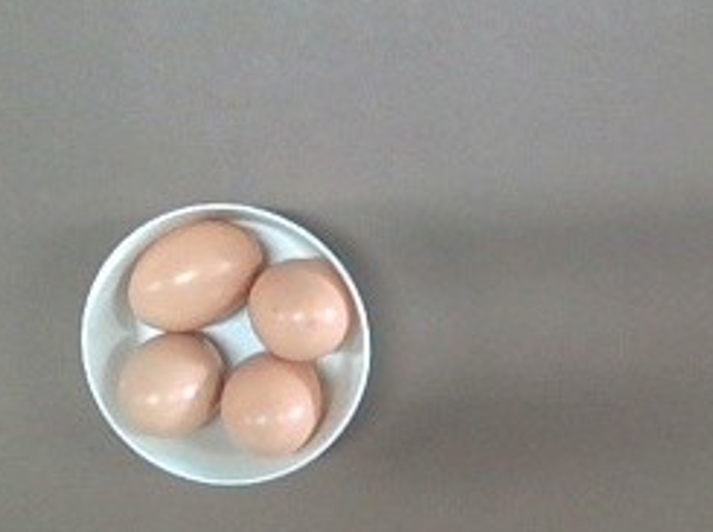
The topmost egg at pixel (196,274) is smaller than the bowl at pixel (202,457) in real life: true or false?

True

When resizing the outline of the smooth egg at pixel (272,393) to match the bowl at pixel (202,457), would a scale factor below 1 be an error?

Yes

